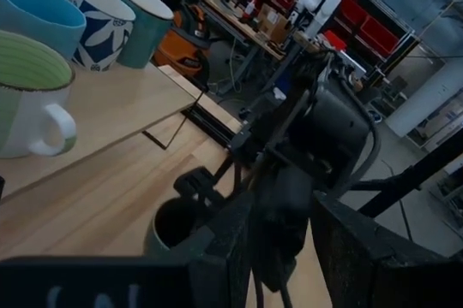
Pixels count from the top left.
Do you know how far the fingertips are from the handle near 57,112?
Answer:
~24.5 cm
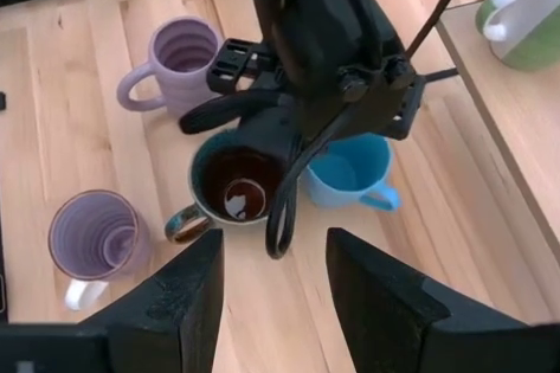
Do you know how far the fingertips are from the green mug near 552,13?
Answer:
~31.7 cm
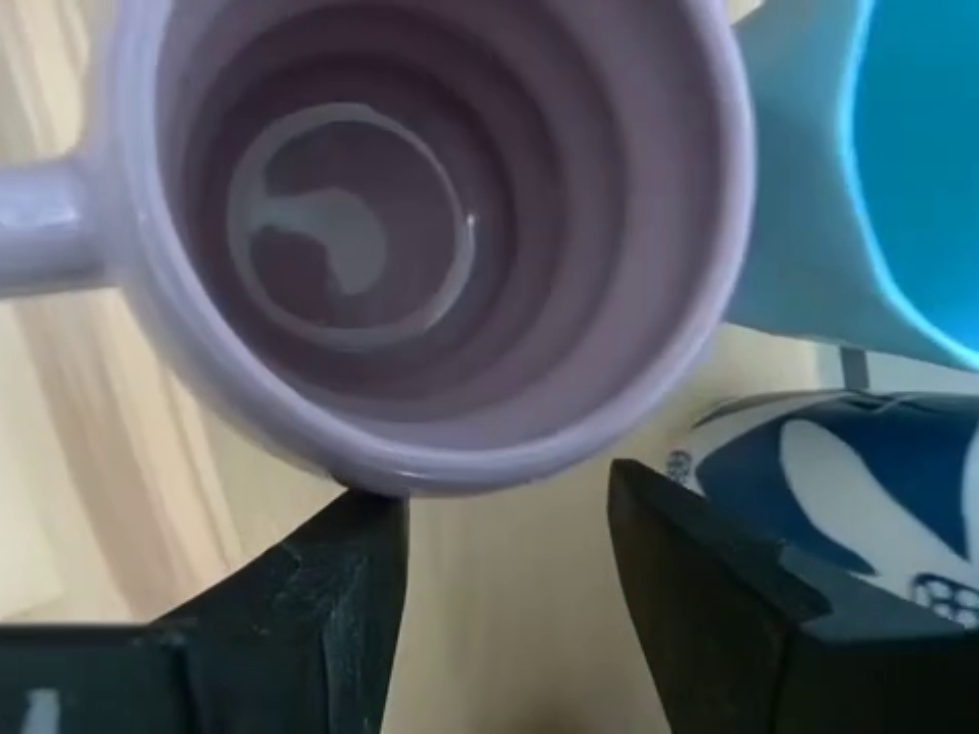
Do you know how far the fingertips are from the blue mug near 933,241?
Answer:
~12.1 cm
